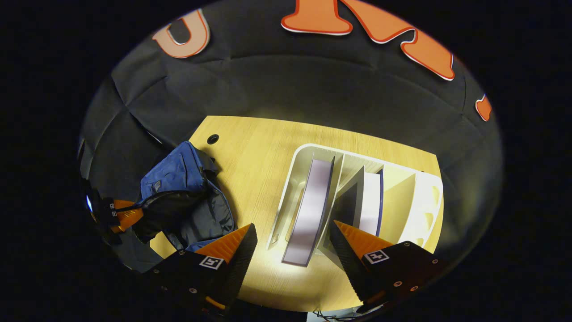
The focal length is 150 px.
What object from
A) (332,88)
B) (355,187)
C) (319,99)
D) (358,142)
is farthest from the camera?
(358,142)

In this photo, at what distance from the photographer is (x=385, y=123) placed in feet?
1.163

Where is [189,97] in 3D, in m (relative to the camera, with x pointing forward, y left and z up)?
(0.381, 0.359, 0.277)

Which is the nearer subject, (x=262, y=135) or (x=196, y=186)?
(x=196, y=186)

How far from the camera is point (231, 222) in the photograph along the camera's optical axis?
0.327 m

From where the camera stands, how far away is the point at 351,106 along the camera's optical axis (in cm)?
34.1

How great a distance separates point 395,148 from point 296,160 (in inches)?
16.77

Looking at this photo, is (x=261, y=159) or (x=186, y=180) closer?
(x=186, y=180)

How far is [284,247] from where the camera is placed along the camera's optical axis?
1.038ft

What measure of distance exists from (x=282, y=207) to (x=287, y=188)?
0.041m

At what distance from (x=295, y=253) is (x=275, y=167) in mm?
321

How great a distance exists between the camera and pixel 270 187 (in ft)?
1.326

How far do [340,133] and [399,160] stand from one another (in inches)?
9.85

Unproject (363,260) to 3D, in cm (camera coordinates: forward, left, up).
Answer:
(6.3, -4.8, -6.9)

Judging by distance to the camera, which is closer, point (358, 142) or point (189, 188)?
point (189, 188)

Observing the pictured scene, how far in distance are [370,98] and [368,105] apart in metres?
0.032

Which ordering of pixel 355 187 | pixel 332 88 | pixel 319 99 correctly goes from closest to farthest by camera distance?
pixel 355 187 < pixel 332 88 < pixel 319 99

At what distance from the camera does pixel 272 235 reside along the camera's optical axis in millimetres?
226

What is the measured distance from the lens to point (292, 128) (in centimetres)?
49.9

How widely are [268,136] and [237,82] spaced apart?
0.238 metres

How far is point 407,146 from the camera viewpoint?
42.1cm

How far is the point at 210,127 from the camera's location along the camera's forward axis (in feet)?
1.804

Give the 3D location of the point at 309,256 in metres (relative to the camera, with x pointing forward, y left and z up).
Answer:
(0.130, -0.025, -0.117)
